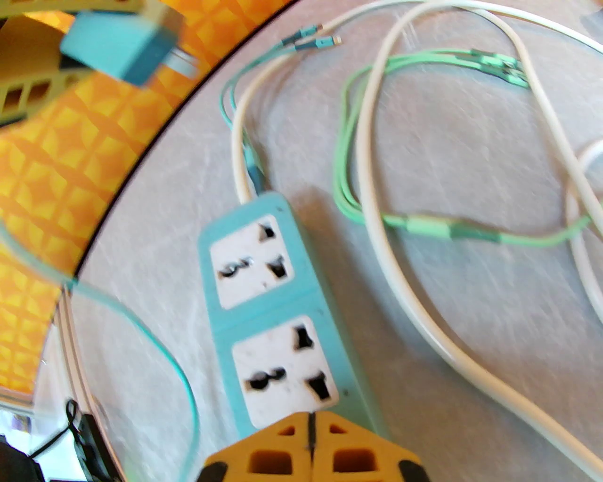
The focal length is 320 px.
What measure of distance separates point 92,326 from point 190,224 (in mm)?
163

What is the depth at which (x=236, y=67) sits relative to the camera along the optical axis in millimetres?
305

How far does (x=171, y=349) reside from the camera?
0.626ft

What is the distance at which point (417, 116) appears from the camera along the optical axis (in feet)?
0.544

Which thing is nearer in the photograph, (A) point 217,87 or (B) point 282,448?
(B) point 282,448

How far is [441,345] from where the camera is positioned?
114mm

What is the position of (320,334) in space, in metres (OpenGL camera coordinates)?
(0.006, -0.026, -0.106)

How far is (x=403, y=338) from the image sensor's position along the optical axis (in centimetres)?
12.9

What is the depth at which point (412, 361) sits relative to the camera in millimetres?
123

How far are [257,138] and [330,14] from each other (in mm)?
193

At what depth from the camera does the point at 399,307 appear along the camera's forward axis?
0.441ft

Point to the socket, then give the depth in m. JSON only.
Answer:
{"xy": [282, 306], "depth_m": 0.115}

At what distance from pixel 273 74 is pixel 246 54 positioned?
9.6 cm

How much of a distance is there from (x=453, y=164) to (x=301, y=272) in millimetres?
98

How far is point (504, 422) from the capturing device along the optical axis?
3.68 inches

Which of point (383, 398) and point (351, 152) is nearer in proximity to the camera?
point (383, 398)

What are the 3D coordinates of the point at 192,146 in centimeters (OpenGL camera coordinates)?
(-10.5, 10.6, -27.2)

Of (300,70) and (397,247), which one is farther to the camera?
(300,70)

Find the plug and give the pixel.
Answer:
(118, 46)
